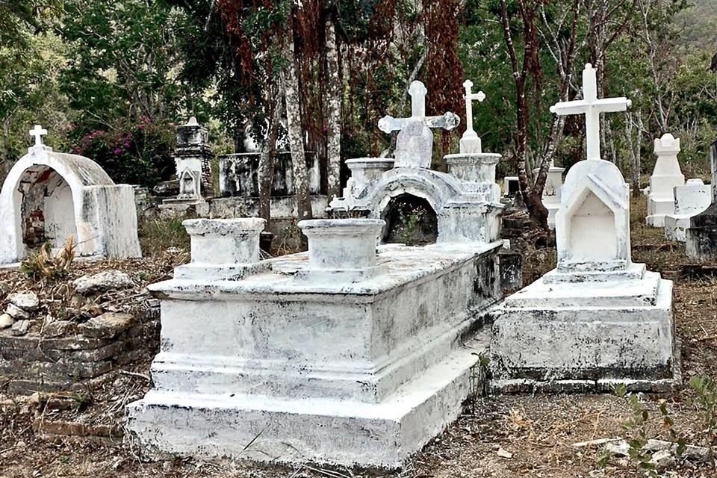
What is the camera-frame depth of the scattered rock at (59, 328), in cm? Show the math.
Edge pixels: (43, 330), (76, 327)
Real size across the line of sight ≈ 25.3 cm
Size in pixels = sqrt((76 - 43)^2 + (330 - 327)^2) = 33 px
Focal length ≈ 800 px
Distance from the camera = focal length * real size / size in pixels = 800 * 25.3 / 33 = 613.3 cm
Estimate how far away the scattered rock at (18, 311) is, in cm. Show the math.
Edge pixels: (6, 305), (28, 317)
Real size across the line of sight ≈ 20.0 cm
Size in pixels = sqrt((28 - 6)^2 + (317 - 305)^2) = 25 px
Distance from the camera = focal length * real size / size in pixels = 800 * 20.0 / 25 = 640.0 cm
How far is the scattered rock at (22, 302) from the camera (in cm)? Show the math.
Edge pixels: (9, 301), (39, 301)
Real size across the line of sight ≈ 24.4 cm
Size in pixels = 39 - 9 = 30 px
Distance from the camera = focal length * real size / size in pixels = 800 * 24.4 / 30 = 650.7 cm
